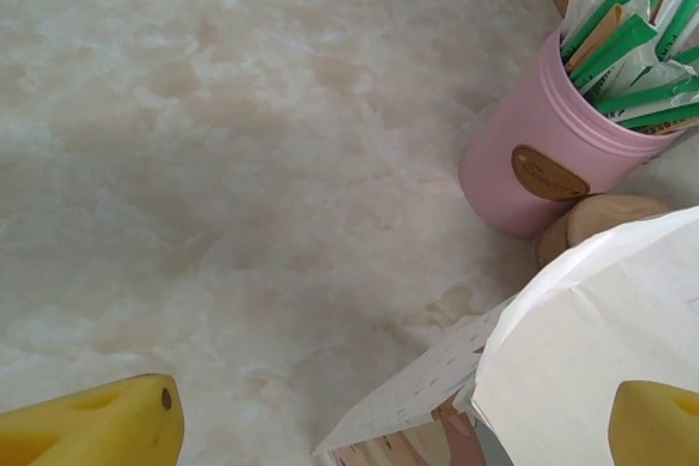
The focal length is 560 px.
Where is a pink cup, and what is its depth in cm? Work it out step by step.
Pixel: (547, 149)
Edge pixels: (498, 107), (597, 192)
Span in the image = sqrt((597 - 498)**2 + (192 - 107)**2) = 130 px
True span ~ 9.2 cm
Depth = focal length * true span / span in the image = 560 * 9.2 / 130 = 39.6 cm
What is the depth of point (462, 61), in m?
0.525
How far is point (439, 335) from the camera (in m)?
0.397
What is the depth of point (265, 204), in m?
0.406
